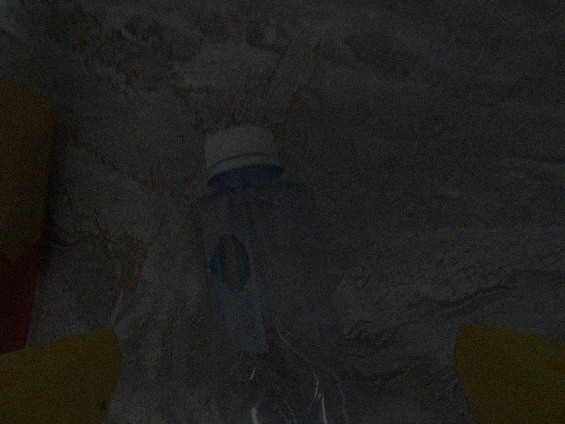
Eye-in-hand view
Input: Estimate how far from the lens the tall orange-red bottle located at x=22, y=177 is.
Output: Approximately 0.151 m.
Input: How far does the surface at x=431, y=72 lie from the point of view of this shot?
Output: Approximately 0.185 m.
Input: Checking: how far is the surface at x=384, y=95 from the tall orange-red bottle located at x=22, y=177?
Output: Approximately 0.179 m.
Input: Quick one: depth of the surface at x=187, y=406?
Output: Approximately 0.165 m.
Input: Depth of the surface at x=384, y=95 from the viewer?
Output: Approximately 0.185 m.
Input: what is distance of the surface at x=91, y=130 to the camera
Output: Approximately 0.194 m.
